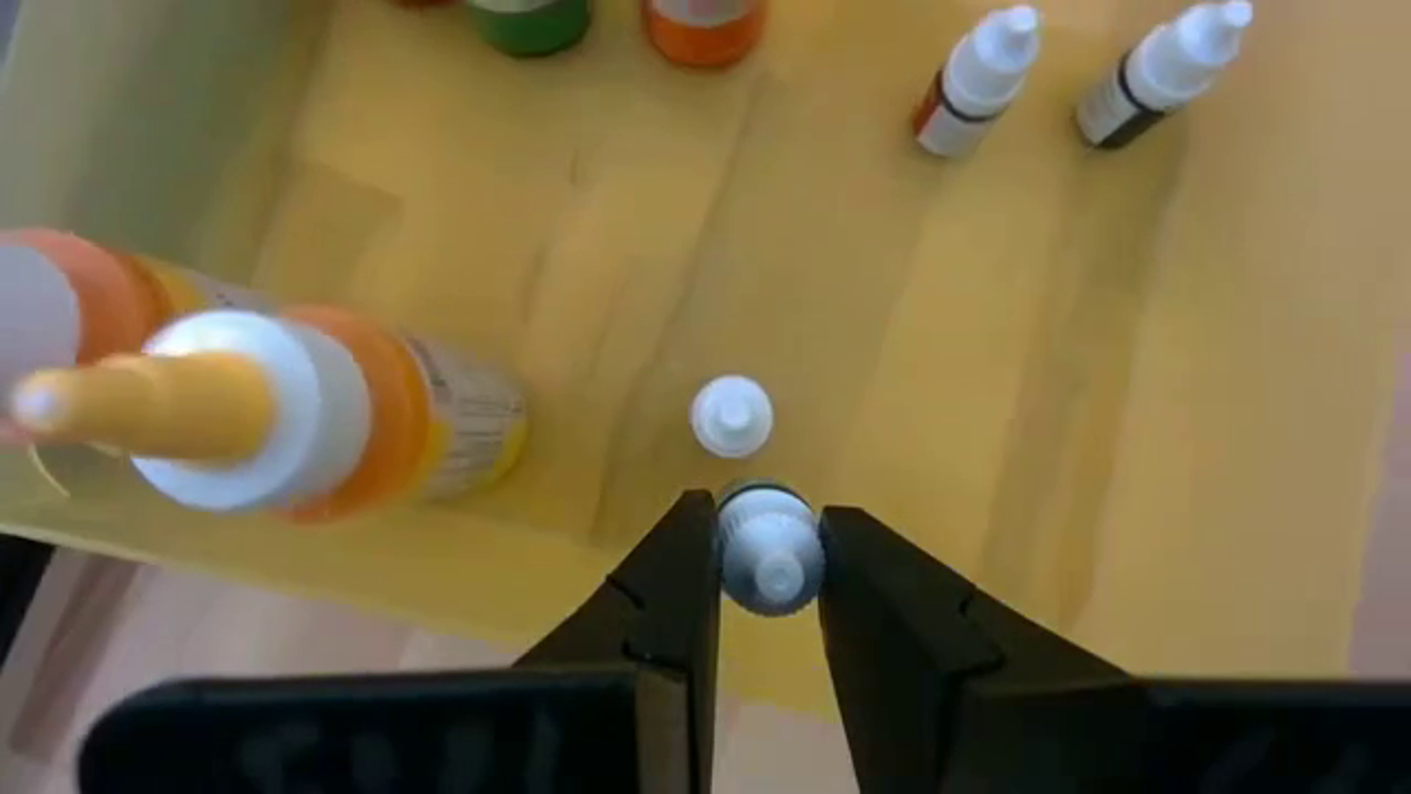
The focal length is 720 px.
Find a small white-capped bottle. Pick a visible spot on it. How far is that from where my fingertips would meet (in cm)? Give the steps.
Where the fingertips would meet: at (777, 528), depth ~ 11.0 cm
Small white-capped bottle: at (977, 84), depth ~ 15.8 cm
Forward = object depth - fingertip depth = 15.8 - 11.0 = 4.8 cm
Right of the fingertips ~ 4.9 cm
Down from the fingertips ~ -9.0 cm
Distance = sqrt(forward**2 + right**2 + down**2) = sqrt(4.8**2 + 4.9**2 + (-9.0)**2) = 11.3 cm
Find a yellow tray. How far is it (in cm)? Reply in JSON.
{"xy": [1061, 331], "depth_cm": 19.0}
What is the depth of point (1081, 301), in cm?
19.0
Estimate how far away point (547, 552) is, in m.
0.19
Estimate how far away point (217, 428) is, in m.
0.09
